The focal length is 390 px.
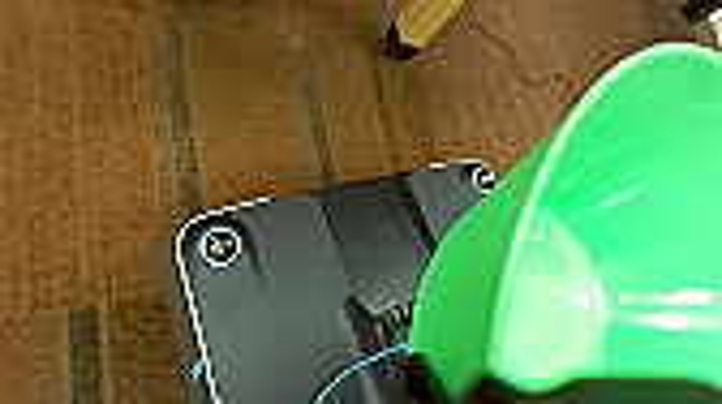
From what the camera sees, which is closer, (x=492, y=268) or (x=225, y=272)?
(x=492, y=268)

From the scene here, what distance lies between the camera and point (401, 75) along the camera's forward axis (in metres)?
1.198

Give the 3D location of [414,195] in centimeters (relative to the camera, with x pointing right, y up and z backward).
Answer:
(10.0, 1.2, -72.3)

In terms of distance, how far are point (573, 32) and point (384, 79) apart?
47.09 inches

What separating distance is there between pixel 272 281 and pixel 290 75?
0.655 m

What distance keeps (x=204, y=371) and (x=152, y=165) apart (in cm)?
50.3

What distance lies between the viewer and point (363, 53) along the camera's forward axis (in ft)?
3.757

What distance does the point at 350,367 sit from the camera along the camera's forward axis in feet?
1.680

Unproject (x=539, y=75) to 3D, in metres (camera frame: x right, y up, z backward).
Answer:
(0.718, 0.512, -1.568)

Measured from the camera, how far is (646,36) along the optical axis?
2.195 metres

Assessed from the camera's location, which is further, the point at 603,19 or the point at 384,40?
the point at 603,19

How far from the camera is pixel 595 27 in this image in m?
1.925

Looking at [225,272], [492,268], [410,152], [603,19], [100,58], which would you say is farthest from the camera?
[603,19]

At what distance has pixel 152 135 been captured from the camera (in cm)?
81.6

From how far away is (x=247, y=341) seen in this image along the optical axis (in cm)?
48.6

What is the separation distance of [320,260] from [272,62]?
64.0cm

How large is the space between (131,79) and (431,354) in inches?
34.89

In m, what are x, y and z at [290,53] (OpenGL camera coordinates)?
(-0.187, 0.392, -1.027)

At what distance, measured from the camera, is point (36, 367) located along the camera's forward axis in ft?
2.083

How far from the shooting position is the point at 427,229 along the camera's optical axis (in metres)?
0.703

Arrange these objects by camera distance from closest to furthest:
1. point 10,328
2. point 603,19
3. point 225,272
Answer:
point 225,272 → point 10,328 → point 603,19

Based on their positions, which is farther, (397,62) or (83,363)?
(397,62)

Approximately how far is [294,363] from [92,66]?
73.4cm
